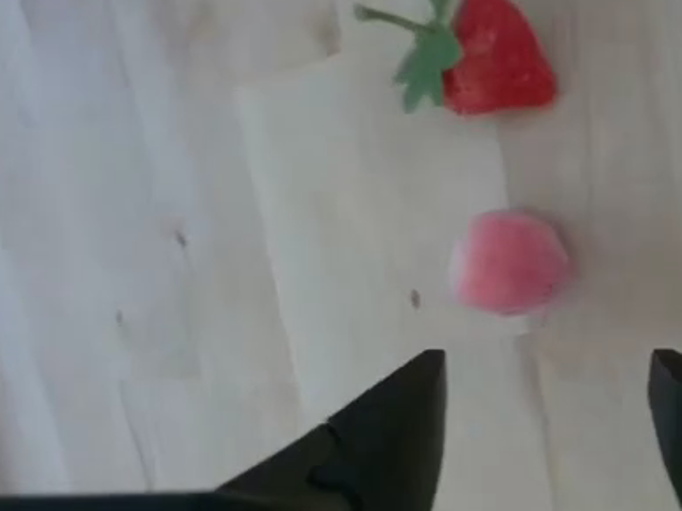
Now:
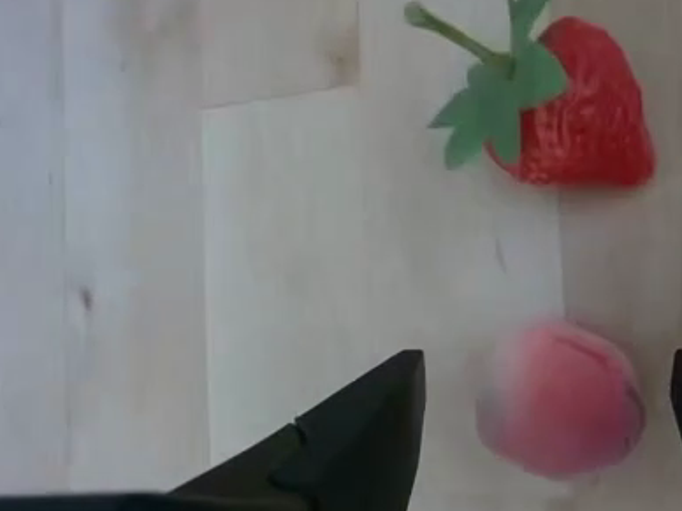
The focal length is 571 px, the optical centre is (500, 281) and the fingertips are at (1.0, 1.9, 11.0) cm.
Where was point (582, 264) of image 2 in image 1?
[519, 166]
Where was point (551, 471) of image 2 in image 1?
[503, 311]
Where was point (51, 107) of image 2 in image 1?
[124, 96]
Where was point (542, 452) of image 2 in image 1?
[495, 299]
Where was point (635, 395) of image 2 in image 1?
[558, 257]
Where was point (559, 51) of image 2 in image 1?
[467, 19]
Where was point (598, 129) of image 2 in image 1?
[500, 72]
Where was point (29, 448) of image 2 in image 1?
[164, 352]
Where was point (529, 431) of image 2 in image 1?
[487, 287]
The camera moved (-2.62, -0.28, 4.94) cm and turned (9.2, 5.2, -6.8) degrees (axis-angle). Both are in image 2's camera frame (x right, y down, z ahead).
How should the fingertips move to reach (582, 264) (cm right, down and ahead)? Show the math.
Same point in image 1: (519, 166)
Lens distortion: small
Corrected for the turn = (519, 166) rotated by (-9.2, -5.2, 6.8) degrees = (475, 259)
Shift in x = 475 - 582 = -107 px
Pixels from centre = 475 - 500 = -25 px
Depth = (focal length × move right - pixels from centre × move ahead) / shift = (571 × (-2.62) - (-25) × 4.94) / (-107) = (-1496.02 - (-123.5)) / (-107) = -1372.52 / (-107) = 12.8 cm
Right of the camera = (x - centre x) × depth / focal length = (582 - 500) × 12.8 / 571 = 1.8 cm
Down from the camera = (y - centre y) × depth / focal length = (264 - 281) × 12.8 / 571 = -0.4 cm
From the fingertips = (right, down, depth) - fingertips = (1.8, -0.4, 12.8) - (1.0, 1.9, 11.0) = (0.8, -2.3, 1.8) cm
Is that point where the fingertips would close? no
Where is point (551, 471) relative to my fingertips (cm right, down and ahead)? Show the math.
Same point in image 1: (503, 311)
Lens distortion: small
Corrected for the turn = (503, 311) rotated by (-9.2, -5.2, 6.8) degrees = (441, 402)
Shift in x = 441 - 551 = -110 px
Pixels from centre = 441 - 500 = -59 px
Depth = (focal length × move right - pixels from centre × move ahead) / shift = (571 × (-2.62) - (-59) × 4.94) / (-110) = (-1496.02 - (-291.46)) / (-110) = -1204.56 / (-110) = 11.0 cm
Right of the camera = (x - centre x) × depth / focal length = (551 - 500) × 11.0 / 571 = 1.0 cm
Down from the camera = (y - centre y) × depth / focal length = (471 - 281) × 11.0 / 571 = 3.7 cm
From the fingertips = (right, down, depth) - fingertips = (1.0, 3.7, 11.0) - (1.0, 1.9, 11.0) = (0.0, 1.8, 0.0) cm
Is that point where the fingertips would close? maybe
